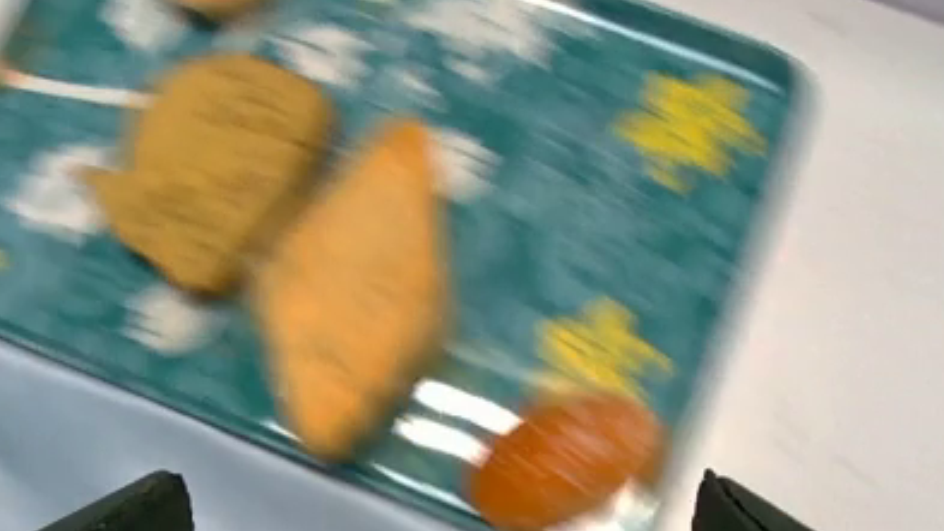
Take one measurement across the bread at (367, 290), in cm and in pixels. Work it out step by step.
True size ≈ 7.9 cm
Edge pixels: (291, 225), (436, 348)
Size in the image = √((436 - 291)² + (348 - 225)²) = 190 px
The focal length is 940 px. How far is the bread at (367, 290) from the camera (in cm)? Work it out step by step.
Distance = focal length · true size / size in the image = 940 · 7.9 / 190 = 39.1 cm
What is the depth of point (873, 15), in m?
0.465
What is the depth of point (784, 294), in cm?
43.4
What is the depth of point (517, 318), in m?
0.430
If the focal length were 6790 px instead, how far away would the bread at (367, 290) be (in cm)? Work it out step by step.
Distance = focal length · true size / size in the image = 6790 · 7.9 / 190 = 282.3 cm
